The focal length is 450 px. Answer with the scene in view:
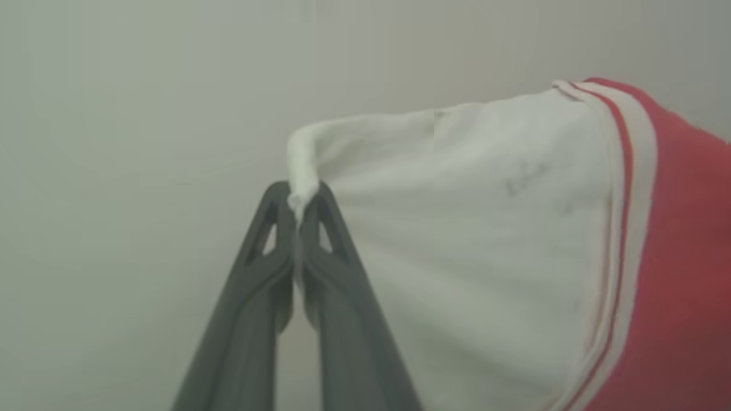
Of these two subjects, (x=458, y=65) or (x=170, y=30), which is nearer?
(x=170, y=30)

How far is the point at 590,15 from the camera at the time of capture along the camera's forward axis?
32.2cm

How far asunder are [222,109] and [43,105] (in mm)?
116

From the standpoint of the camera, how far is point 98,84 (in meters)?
0.27

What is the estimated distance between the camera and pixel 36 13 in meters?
0.24

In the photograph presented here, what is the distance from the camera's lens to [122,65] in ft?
0.87

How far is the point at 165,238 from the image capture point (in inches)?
12.57

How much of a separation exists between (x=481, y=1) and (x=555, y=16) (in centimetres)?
5.7

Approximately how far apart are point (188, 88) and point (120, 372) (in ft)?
0.80

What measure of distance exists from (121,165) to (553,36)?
0.32m

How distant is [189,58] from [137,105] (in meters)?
0.05

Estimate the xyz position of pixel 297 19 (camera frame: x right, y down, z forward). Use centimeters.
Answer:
(-4.4, -12.0, 27.8)

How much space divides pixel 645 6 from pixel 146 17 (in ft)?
1.14

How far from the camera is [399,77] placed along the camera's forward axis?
12.16 inches

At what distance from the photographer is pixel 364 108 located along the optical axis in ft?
1.02

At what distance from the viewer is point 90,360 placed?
349 millimetres

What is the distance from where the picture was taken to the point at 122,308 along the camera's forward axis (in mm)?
335

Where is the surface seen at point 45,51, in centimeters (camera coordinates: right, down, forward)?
(-20.1, -9.6, 25.1)

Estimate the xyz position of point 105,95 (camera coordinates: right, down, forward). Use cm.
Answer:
(-17.0, -7.2, 27.0)

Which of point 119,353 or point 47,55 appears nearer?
point 47,55
